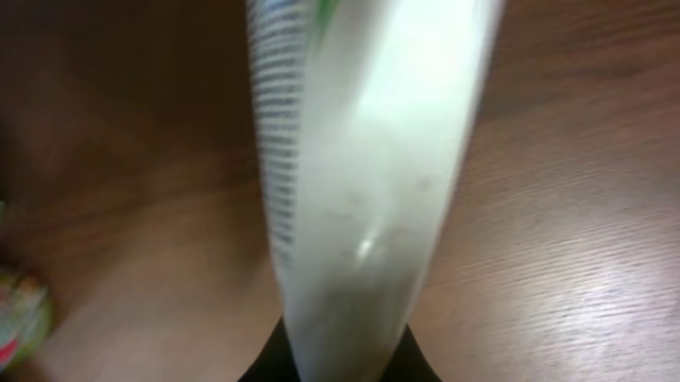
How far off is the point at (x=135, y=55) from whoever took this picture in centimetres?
The point at (x=135, y=55) appears at a camera distance of 18.4 centimetres.
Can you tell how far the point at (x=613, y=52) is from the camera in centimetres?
The range from the camera to the point at (x=613, y=52) is 15.2 centimetres.
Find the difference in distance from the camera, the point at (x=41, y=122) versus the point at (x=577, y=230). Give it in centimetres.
In this image, the point at (x=41, y=122) is behind the point at (x=577, y=230) by roughly 3.1 centimetres.
